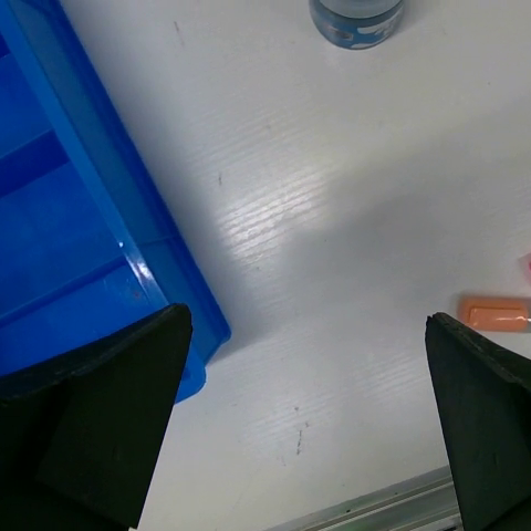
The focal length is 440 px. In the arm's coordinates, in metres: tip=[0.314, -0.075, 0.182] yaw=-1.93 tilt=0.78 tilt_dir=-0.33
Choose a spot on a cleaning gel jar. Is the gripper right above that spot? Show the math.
Cleaning gel jar: pixel (356, 24)
Spot straight below the gripper: (322, 267)
Offset right in the picture ≈ 0.020 m
Offset up in the picture ≈ 0.148 m
Picture right, in the arm's axes = (cos(yaw), sin(yaw)) = (cos(-1.93), sin(-1.93)) = (-0.352, -0.936)
Picture up, in the arm's axes = (-sin(yaw), cos(yaw)) = (0.936, -0.352)
Move = offset right · picture right + offset up · picture up = 0.020 · (-0.352, -0.936) + 0.148 · (0.936, -0.352) = (0.131, -0.071) m
New position = tip + move = (0.314, -0.075) + (0.131, -0.071) = (0.445, -0.146) m
Length of the move = √(0.131² + (-0.071)²) = 0.149 m
Lined up (within 0.02 m)? 0.149 ≥ 0.02, so no
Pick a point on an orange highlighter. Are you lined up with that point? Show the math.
Orange highlighter: pixel (528, 315)
Spot straight below the gripper: (322, 267)
Offset right in the picture ≈ 0.147 m
Offset up in the picture ≈ -0.032 m
Picture right, in the arm's axes = (cos(yaw), sin(yaw)) = (cos(-1.93), sin(-1.93)) = (-0.352, -0.936)
Picture up, in the arm's axes = (-sin(yaw), cos(yaw)) = (0.936, -0.352)
Move = offset right · picture right + offset up · picture up = 0.147 · (-0.352, -0.936) + (-0.032) · (0.936, -0.352) = (-0.082, -0.126) m
New position = tip + move = (0.314, -0.075) + (-0.082, -0.126) = (0.232, -0.201) m
Length of the move = √((-0.082)² + (-0.126)²) = 0.150 m
Lined up (within 0.02 m)? 0.150 ≥ 0.02, so no
